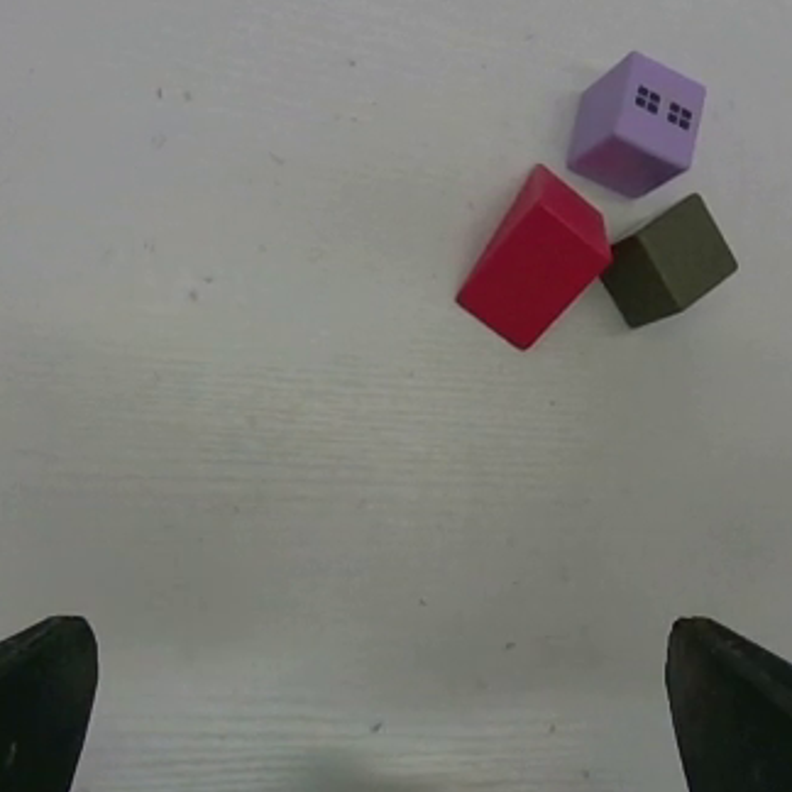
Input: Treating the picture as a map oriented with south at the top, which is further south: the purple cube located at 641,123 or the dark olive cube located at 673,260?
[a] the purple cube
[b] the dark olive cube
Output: a
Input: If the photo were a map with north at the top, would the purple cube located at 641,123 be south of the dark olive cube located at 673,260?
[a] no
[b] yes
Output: a
